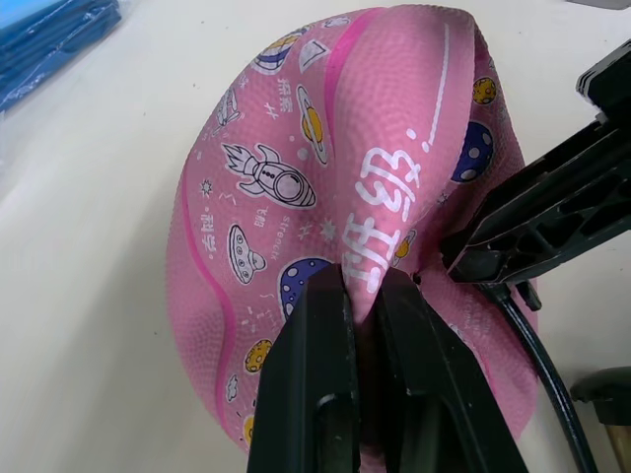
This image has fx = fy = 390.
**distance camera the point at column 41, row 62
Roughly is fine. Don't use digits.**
three hundred twenty-seven millimetres

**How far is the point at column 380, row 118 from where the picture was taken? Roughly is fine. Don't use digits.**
eighty-two millimetres

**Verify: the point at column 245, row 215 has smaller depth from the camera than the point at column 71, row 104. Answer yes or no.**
yes

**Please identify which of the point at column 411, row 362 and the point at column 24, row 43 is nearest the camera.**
the point at column 411, row 362

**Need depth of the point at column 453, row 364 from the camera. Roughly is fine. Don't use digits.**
sixty-two millimetres

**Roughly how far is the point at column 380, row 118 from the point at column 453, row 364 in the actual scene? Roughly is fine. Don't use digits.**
fifty millimetres

